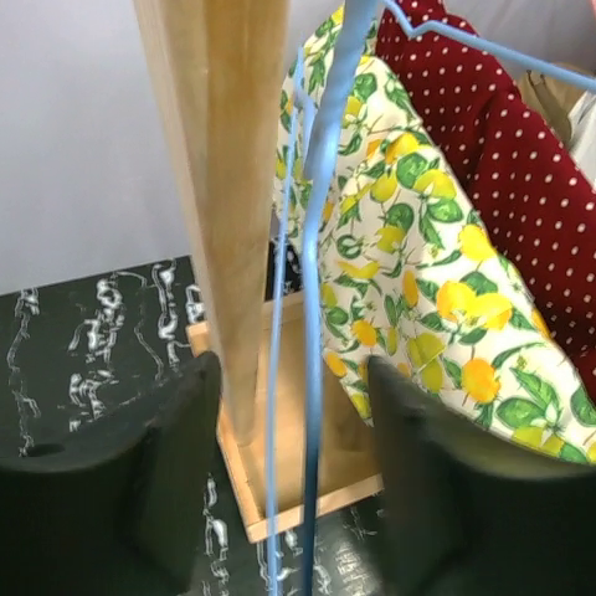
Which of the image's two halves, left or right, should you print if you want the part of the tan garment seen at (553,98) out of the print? left
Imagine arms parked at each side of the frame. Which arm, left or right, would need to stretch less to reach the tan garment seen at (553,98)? right
